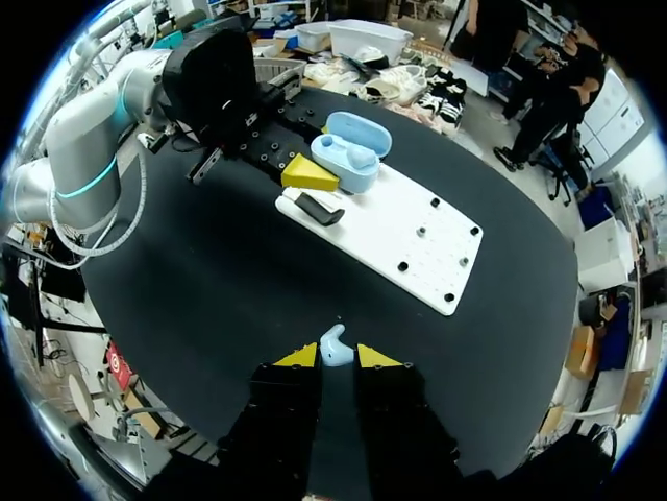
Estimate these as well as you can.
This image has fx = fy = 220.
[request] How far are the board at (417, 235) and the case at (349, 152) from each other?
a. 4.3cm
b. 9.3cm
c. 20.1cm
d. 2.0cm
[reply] c.
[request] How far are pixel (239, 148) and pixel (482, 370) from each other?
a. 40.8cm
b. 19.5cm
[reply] a.
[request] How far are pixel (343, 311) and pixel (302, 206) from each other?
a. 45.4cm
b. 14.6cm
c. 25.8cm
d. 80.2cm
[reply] b.
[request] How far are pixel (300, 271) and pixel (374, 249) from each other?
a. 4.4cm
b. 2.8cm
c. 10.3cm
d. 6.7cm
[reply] c.
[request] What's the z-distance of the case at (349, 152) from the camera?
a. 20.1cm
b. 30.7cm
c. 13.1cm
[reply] c.
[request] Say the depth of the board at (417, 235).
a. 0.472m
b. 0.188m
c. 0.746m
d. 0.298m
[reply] d.
